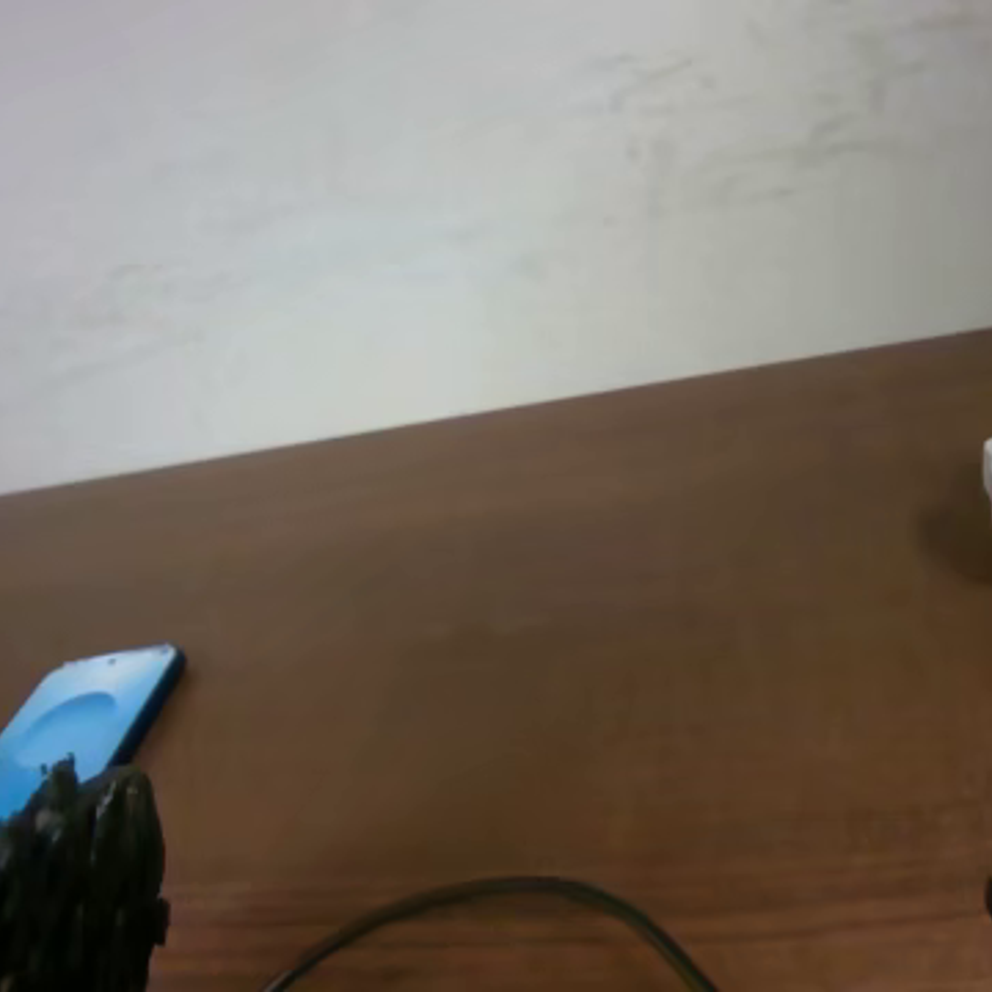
What forward advance puts the fingertips level with the phone @ (86, 715)? (Unit: centimetres) Roughly is fine. Spell it out. twenty-five centimetres
teleop check: sideways distance from claw to the phone @ (86, 715)? (Unit: centimetres) Roughly is fine. Spell it out. left: twenty-three centimetres
